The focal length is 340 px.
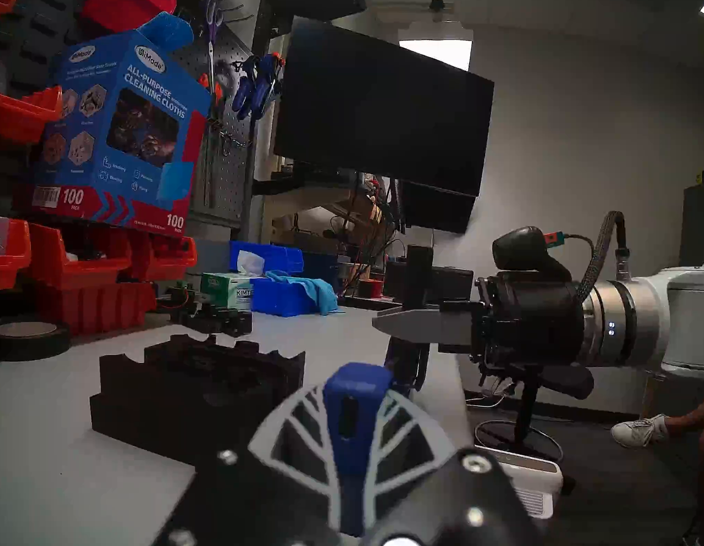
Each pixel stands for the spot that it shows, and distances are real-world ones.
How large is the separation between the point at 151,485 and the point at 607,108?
10.872 ft

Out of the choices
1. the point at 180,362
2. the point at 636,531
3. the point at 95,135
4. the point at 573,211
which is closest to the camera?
the point at 180,362

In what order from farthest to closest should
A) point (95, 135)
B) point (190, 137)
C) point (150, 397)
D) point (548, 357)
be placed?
1. point (190, 137)
2. point (95, 135)
3. point (548, 357)
4. point (150, 397)

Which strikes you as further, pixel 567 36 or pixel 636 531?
pixel 567 36

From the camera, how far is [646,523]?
1079mm

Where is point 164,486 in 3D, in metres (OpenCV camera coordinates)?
(-0.110, 0.123, 0.171)

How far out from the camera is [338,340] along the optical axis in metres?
0.58

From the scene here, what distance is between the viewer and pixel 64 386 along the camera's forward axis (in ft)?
0.88

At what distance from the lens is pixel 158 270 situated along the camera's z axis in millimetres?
491

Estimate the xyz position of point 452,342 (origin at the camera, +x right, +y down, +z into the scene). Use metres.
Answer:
(0.076, 0.052, 0.246)

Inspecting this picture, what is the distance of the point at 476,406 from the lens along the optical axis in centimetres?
237.8

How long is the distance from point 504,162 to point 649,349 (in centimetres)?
263.7

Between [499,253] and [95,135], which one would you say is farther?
[95,135]

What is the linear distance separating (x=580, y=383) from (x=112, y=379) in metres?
1.67

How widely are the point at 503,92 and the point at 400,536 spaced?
3104 mm

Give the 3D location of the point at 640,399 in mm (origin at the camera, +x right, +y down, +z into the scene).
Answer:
(2267, 957, 2226)

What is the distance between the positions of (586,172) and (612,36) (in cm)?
120.4

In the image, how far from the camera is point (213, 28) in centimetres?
65.6

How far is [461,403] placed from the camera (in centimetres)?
36.0

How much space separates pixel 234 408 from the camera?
180mm

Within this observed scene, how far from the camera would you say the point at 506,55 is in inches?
99.10

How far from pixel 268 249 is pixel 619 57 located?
3.25 m
